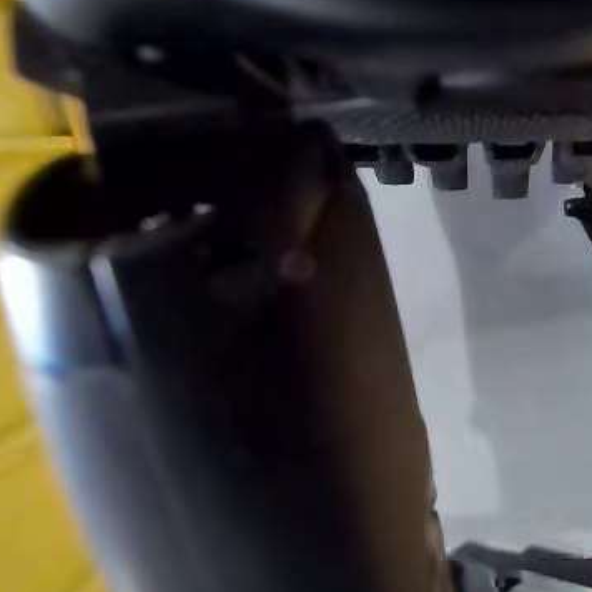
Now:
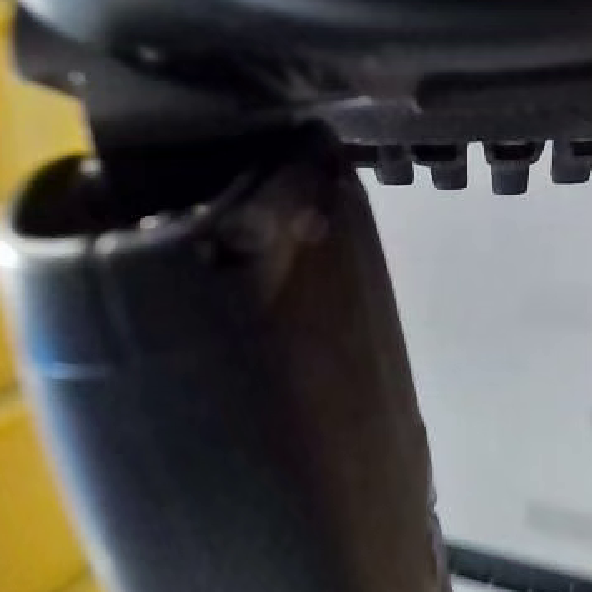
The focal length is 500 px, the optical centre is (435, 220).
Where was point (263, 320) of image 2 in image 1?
on the gripper
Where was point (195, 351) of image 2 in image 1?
on the gripper
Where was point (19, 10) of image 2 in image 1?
on the gripper
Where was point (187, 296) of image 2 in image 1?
on the gripper
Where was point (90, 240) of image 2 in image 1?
on the gripper
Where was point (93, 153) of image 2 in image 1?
on the gripper
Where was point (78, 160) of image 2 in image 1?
on the gripper
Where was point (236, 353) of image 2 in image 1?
on the gripper
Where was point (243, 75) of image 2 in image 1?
on the gripper
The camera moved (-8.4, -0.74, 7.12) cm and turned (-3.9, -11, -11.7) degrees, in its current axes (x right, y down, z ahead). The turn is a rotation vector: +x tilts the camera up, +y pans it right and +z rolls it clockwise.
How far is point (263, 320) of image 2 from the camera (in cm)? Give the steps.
Same point in image 1: it moves with the camera, so can't triangulate
Depth ~ 5.2 cm
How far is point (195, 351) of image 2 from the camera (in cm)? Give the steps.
Same point in image 1: it moves with the camera, so can't triangulate
Depth ~ 5.0 cm
